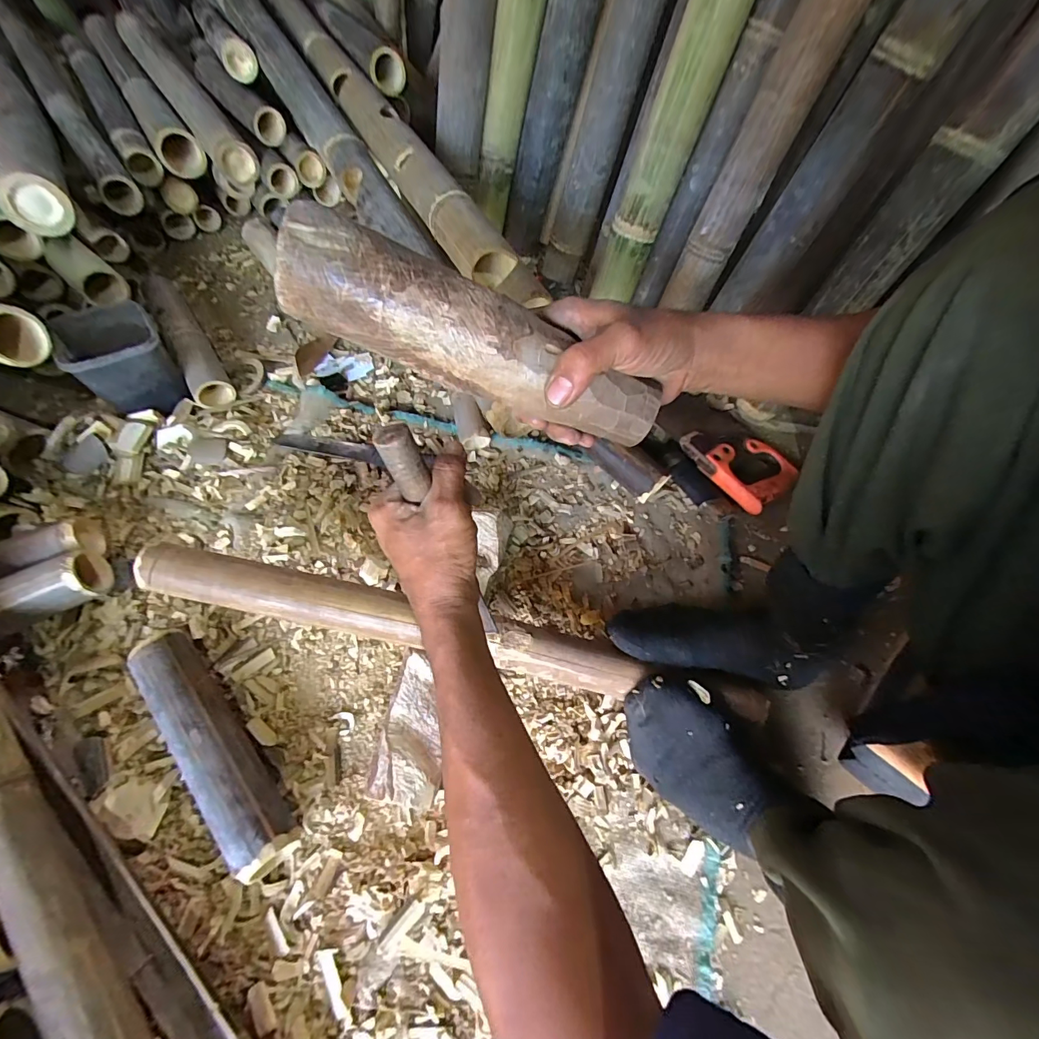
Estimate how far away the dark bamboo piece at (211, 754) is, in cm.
44.4
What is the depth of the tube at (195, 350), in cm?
71.2
